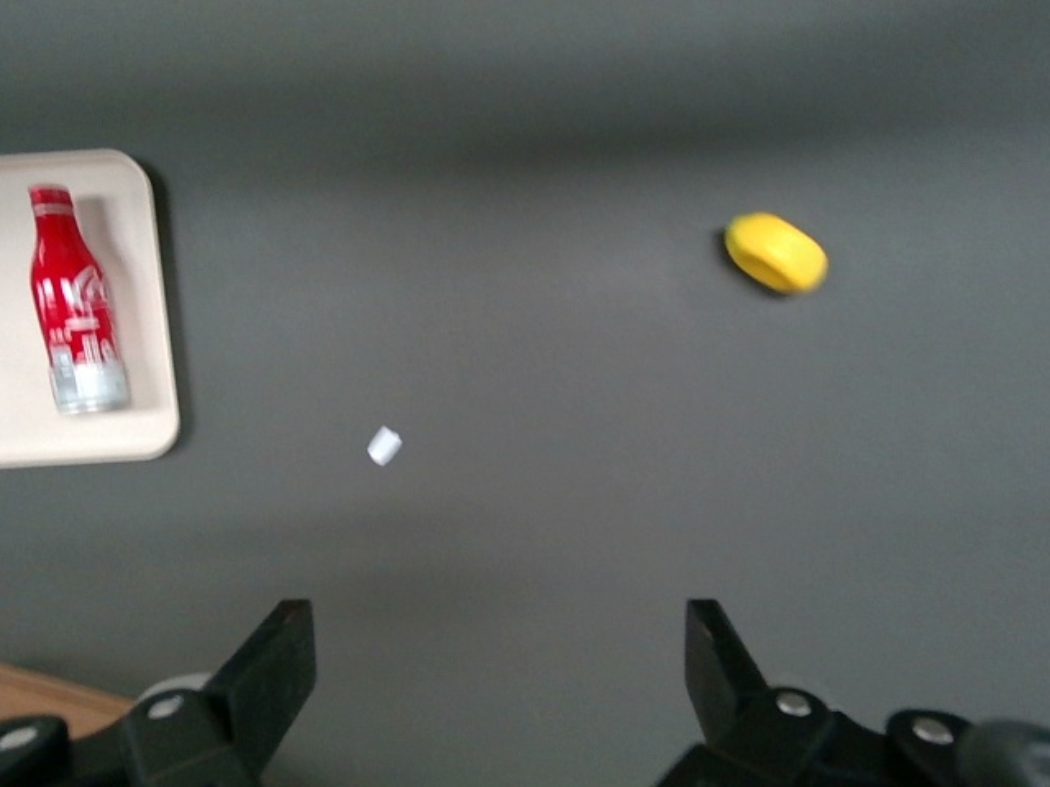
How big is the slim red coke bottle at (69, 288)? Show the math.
True size ≈ 19.0 cm
Opposite edges: (49, 186), (94, 410)
Size in the image = sqrt((94 - 49)^2 + (410 - 186)^2) = 228 px
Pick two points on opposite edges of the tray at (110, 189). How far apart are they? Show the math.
True size ≈ 27.4 cm
Opposite edges: (89, 151), (89, 461)
Size in the image = 461 - 151 = 310 px
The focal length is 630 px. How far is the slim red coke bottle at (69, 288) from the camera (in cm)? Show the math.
Depth = focal length * true size / size in the image = 630 * 19.0 / 228 = 52.5 cm
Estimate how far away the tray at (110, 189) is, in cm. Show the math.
Depth = focal length * true size / size in the image = 630 * 27.4 / 310 = 55.7 cm
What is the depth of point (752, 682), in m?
0.104
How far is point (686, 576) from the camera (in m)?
0.579
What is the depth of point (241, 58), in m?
0.539
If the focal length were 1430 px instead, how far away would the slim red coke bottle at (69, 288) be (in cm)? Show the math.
Depth = focal length * true size / size in the image = 1430 * 19.0 / 228 = 119.2 cm
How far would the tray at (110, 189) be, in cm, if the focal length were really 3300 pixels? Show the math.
Depth = focal length * true size / size in the image = 3300 * 27.4 / 310 = 291.7 cm
